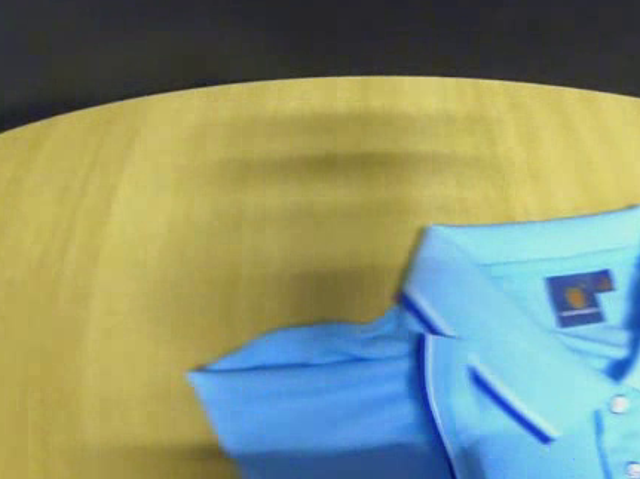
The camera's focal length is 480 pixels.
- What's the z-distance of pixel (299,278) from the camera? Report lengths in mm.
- Estimated at 238 millimetres.
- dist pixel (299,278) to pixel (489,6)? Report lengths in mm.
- I get 213 millimetres.
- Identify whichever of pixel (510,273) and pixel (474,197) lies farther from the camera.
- Pixel (474,197), by depth.
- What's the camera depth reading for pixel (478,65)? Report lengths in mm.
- About 302 millimetres from the camera.
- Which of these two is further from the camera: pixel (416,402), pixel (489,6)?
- It would be pixel (489,6).
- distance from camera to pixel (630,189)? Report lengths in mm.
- About 255 millimetres.
